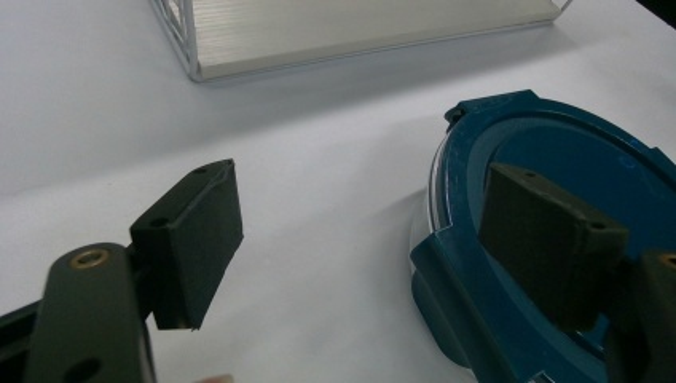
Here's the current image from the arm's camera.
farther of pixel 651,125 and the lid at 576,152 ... Pixel 651,125.
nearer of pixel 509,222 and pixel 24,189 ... Pixel 509,222.
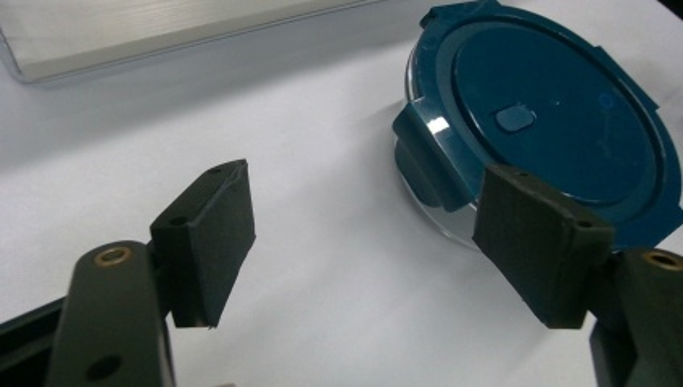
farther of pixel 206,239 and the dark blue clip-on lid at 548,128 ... The dark blue clip-on lid at 548,128.
